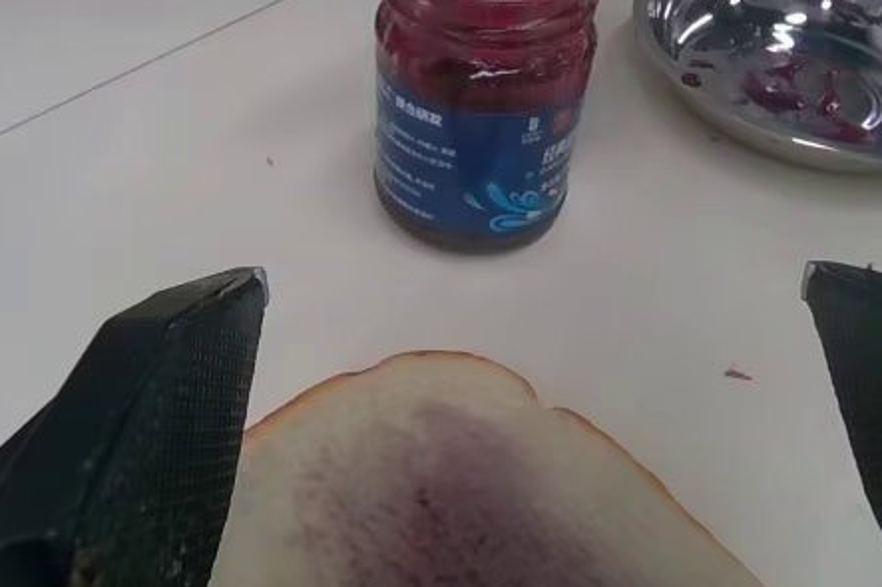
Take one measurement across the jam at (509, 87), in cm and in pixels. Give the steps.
True span ≈ 5.2 cm
Endpoints: (377, 80), (582, 91)
Span in the image = √((582 − 377)² + (91 − 80)²) = 205 px
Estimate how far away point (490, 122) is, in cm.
19.4
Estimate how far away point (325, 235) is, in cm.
23.4
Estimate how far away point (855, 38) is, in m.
0.331
